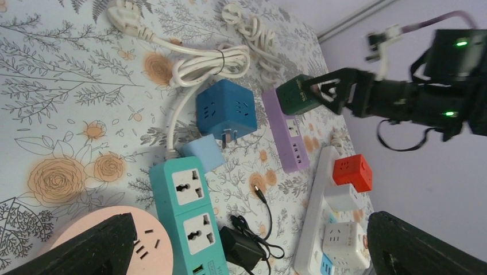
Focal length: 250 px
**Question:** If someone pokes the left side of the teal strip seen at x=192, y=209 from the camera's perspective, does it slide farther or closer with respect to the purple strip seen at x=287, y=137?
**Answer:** closer

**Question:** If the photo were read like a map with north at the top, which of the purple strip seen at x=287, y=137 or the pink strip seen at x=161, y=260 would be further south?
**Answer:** the pink strip

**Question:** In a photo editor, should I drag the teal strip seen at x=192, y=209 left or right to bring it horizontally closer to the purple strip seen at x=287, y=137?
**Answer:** right

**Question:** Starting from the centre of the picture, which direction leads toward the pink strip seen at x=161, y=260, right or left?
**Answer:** left

